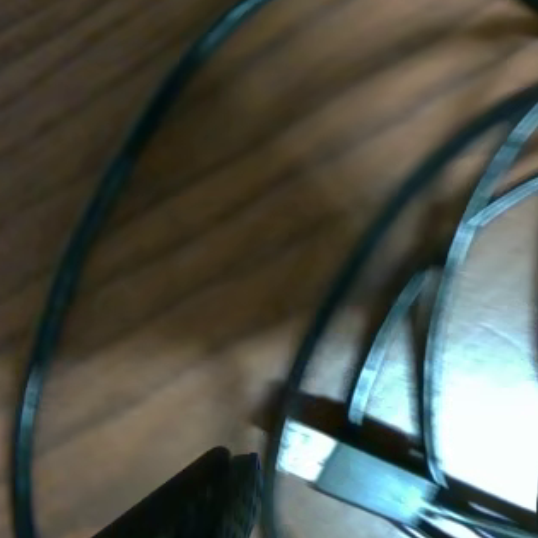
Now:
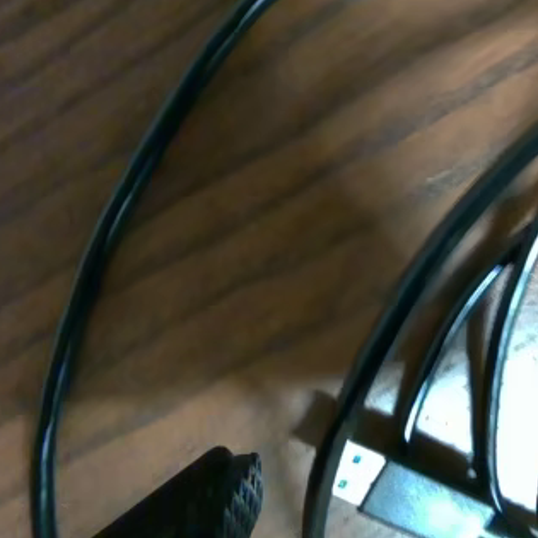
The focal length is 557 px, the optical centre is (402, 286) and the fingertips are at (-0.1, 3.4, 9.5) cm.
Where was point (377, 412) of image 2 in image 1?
[325, 398]
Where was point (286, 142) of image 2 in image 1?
[240, 159]
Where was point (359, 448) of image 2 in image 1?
[307, 428]
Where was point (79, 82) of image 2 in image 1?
[50, 112]
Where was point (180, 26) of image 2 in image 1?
[140, 62]
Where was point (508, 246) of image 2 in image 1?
[437, 248]
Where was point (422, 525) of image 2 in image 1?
[371, 500]
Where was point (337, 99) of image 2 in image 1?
[285, 121]
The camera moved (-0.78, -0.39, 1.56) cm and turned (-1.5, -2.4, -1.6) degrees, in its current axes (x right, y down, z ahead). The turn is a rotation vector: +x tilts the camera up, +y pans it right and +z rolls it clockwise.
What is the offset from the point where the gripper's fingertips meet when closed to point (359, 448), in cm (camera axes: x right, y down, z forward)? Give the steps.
In image 1: (307, 428)
Lens distortion: small
Corrected for the turn = (307, 428) rotated by (1.5, 2.4, 1.6) degrees = (328, 409)
Shift in y = 409 - 448 = -39 px
Pixels from centre = 409 - 286 = 123 px
Depth = (focal length * move down - pixels from centre * move ahead) / shift = (557 * (-0.39) - 123 * 1.56) / (-39) = (-217.23 - 191.88) / (-39) = -409.11 / (-39) = 10.5 cm
Right of the camera = (x - centre x) * depth / focal length = (359 - 402) * 10.5 / 557 = -0.8 cm
Down from the camera = (y - centre y) * depth / focal length = (448 - 286) * 10.5 / 557 = 3.1 cm
From the fingertips = (right, down, depth) - fingertips = (-0.8, 3.1, 10.5) - (-0.1, 3.4, 9.5) = (-0.7, -0.3, 1.0) cm
Between the fingers? maybe
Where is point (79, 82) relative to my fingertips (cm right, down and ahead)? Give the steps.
In image 1: (50, 112)
Lens distortion: small
Corrected for the turn = (50, 112) rotated by (1.5, 2.4, 1.6) degrees = (84, 91)
Shift in y = 91 - 82 = 9 px, too small to triangulate
Depth by eye ≈ 10.2 cm
Right of the camera = (x - centre x) * depth / focal length = (79 - 402) * 10.2 / 557 = -5.9 cm
Down from the camera = (y - centre y) * depth / focal length = (82 - 286) * 10.2 / 557 = -3.7 cm
From the fingertips = (right, down, depth) - fingertips = (-5.9, -3.7, 10.2) - (-0.1, 3.4, 9.5) = (-5.8, -7.1, 0.7) cm
Between the fingers? no
